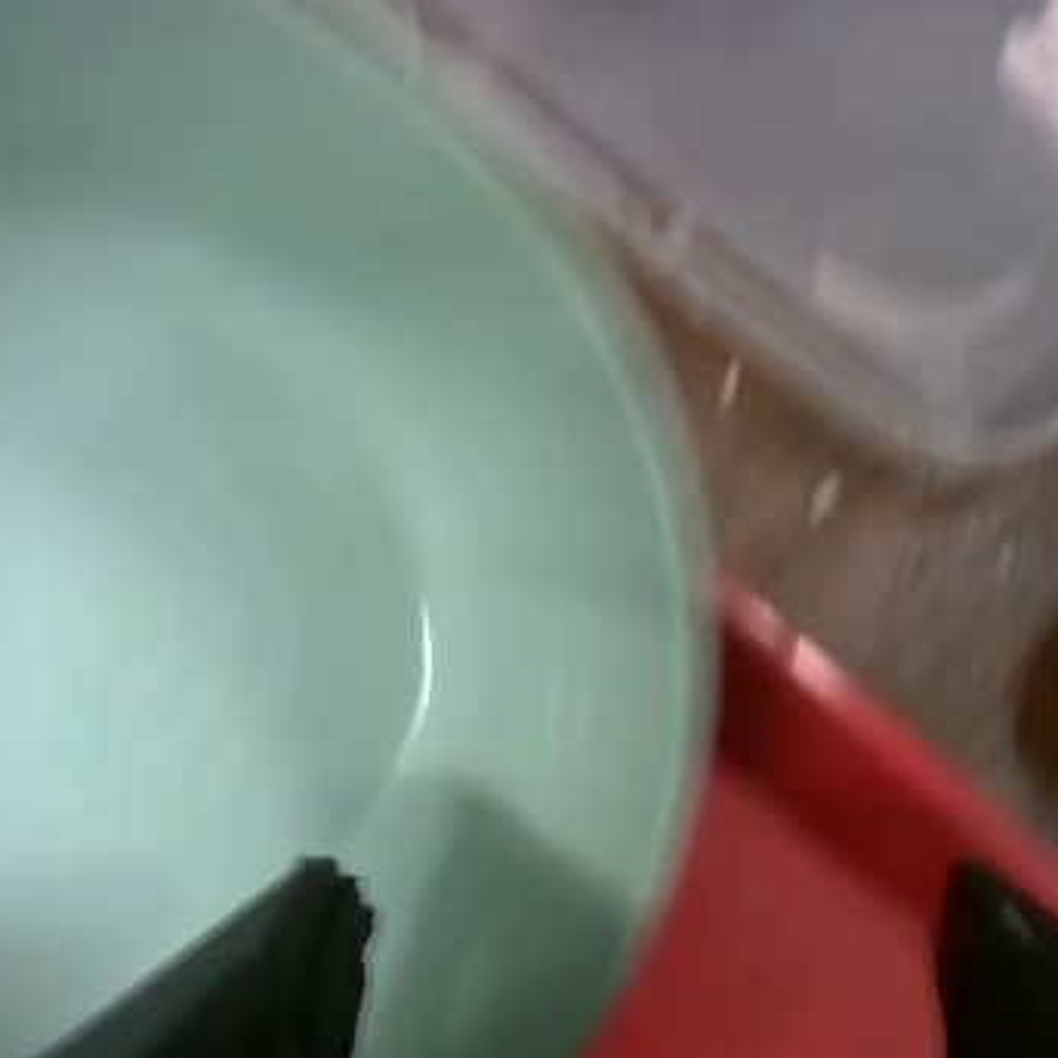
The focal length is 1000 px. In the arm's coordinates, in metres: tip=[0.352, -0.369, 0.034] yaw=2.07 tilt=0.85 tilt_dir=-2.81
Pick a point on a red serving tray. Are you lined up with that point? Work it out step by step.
Red serving tray: at (778, 1013)
Going straight down, the gripper lands at: (590, 923)
Offset right in the picture ≈ 0.026 m
Offset up in the picture ≈ -0.011 m
Picture right, in the arm's axes = (cos(yaw), sin(yaw)) = (cos(2.07), sin(2.07)) = (-0.479, 0.878)
Picture up, in the arm's axes = (-sin(yaw), cos(yaw)) = (-0.878, -0.479)
Move = offset right × picture right + offset up × picture up = 0.026 × (-0.479, 0.878) + (-0.011) × (-0.878, -0.479) = (-0.003, 0.028) m
New position = tip + move = (0.352, -0.369) + (-0.003, 0.028) = (0.349, -0.341) m
Distance to move = √((-0.003)² + 0.028²) = 0.028 m
Lined up (within 0.02 m)? 0.028 ≥ 0.02, so no
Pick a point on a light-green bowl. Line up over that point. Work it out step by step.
Light-green bowl: at (180, 538)
Going straight down, the gripper lands at: (590, 923)
Offset right in the picture ≈ -0.054 m
Offset up in the picture ≈ 0.043 m
Picture right, in the arm's axes = (cos(yaw), sin(yaw)) = (cos(2.07), sin(2.07)) = (-0.479, 0.878)
Picture up, in the arm's axes = (-sin(yaw), cos(yaw)) = (-0.878, -0.479)
Move = offset right × picture right + offset up × picture up = -0.054 × (-0.479, 0.878) + 0.043 × (-0.878, -0.479) = (-0.012, -0.068) m
New position = tip + move = (0.352, -0.369) + (-0.012, -0.068) = (0.340, -0.437) m
Distance to move = √((-0.012)² + (-0.068)²) = 0.069 m
Lined up to begin with (within 0.02 m)? 0.069 ≥ 0.02, so no
